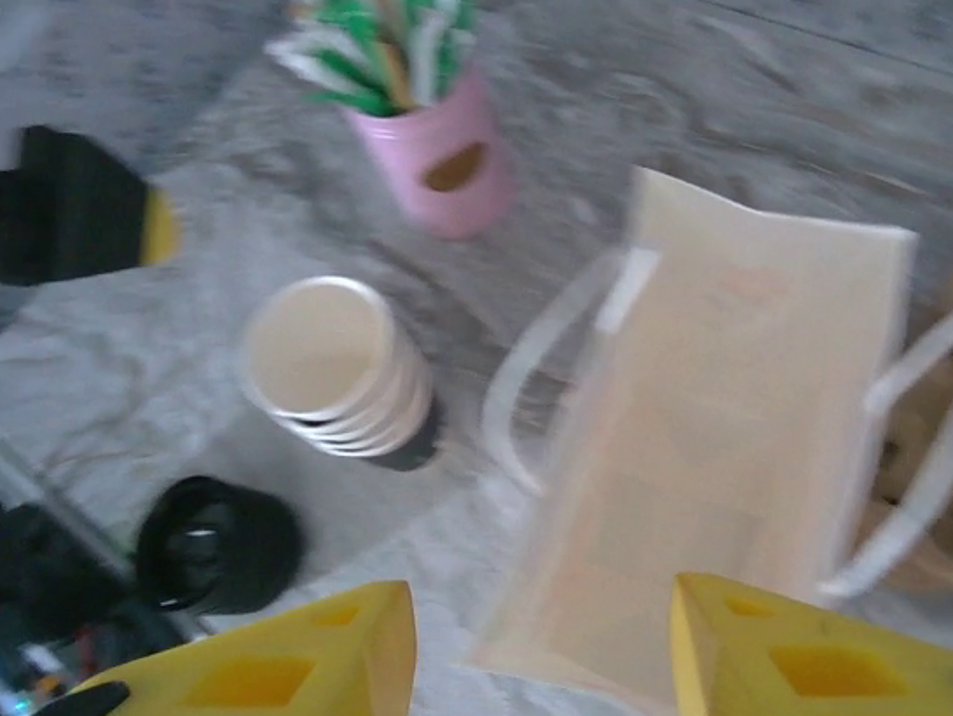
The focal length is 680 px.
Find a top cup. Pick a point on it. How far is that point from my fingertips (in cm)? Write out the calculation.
Where the fingertips would meet: at (542, 610), depth ≈ 9.3 cm
Top cup: at (320, 350), depth ≈ 41.5 cm
Ahead = object depth - fingertip depth = 41.5 - 9.3 = 32.2 cm
Right of the fingertips ≈ -13.2 cm
Down from the fingertips ≈ -3.6 cm
Straight-line distance = √(ahead² + right² + down²) = √(32.2² + (-13.2)² + (-3.6)²) = 35.0 cm
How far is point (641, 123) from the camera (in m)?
0.633
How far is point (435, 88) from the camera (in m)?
0.463
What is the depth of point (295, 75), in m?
0.733
